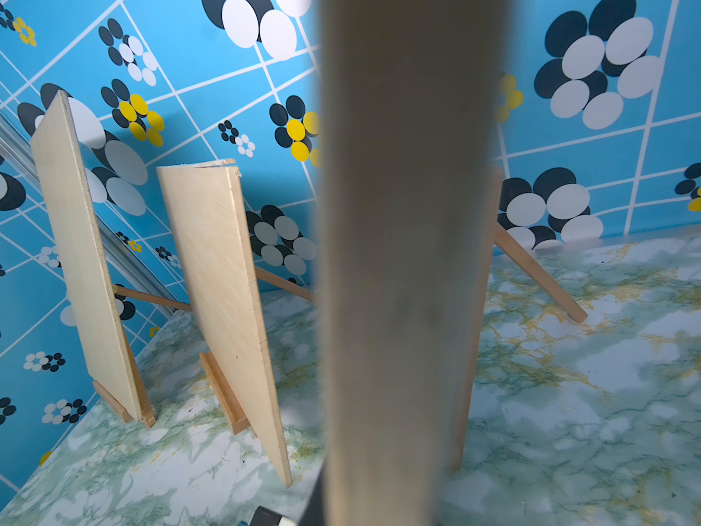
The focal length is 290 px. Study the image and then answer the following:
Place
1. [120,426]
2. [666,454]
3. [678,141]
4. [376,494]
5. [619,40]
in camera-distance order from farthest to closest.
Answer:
[120,426] > [678,141] > [619,40] > [666,454] > [376,494]

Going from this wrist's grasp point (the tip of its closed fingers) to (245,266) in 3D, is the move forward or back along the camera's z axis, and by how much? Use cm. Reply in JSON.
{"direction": "forward", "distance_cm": 13.5}

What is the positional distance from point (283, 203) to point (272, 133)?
126 millimetres

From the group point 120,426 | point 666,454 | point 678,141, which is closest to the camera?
point 666,454

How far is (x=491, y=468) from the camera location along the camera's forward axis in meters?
0.284

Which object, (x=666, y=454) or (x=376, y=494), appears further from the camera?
(x=666, y=454)

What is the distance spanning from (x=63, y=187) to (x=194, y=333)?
34.9 cm

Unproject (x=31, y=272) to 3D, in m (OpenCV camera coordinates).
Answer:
(-0.662, 0.018, 0.623)

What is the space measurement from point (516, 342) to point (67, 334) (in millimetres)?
882

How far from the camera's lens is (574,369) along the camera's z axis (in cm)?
31.7

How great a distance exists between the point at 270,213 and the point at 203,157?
6.21 inches

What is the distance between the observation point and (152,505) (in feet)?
1.316

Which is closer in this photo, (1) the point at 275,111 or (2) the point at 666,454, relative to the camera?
(2) the point at 666,454

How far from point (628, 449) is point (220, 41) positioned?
65.5 cm

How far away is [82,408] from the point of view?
0.662m

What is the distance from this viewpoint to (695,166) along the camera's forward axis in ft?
1.212

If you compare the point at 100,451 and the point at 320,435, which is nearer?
the point at 320,435

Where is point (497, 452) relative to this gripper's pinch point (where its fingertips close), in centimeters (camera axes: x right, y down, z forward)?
(14.3, 12.5, 19.5)

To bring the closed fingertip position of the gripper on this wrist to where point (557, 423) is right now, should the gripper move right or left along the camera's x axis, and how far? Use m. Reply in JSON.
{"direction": "right", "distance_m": 0.202}

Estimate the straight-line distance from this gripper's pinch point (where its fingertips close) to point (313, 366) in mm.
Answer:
387

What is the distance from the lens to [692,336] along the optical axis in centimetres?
29.5

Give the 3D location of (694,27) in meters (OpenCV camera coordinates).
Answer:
(0.363, -0.233, 0.297)

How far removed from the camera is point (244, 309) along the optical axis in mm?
261

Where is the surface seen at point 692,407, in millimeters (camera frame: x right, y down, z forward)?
(304, 121, 257)

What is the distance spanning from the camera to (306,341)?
51.2cm

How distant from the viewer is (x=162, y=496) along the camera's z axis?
403mm

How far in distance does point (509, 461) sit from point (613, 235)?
36.9 cm
